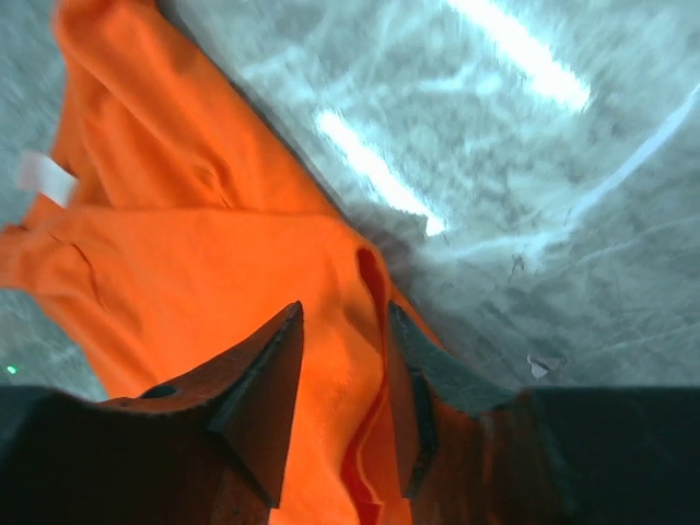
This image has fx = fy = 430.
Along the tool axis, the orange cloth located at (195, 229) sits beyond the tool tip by 1.9 inches.
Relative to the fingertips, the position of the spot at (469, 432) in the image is lower.
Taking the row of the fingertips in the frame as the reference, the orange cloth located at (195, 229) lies above it.
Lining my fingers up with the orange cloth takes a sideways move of 2.6 inches to the left.
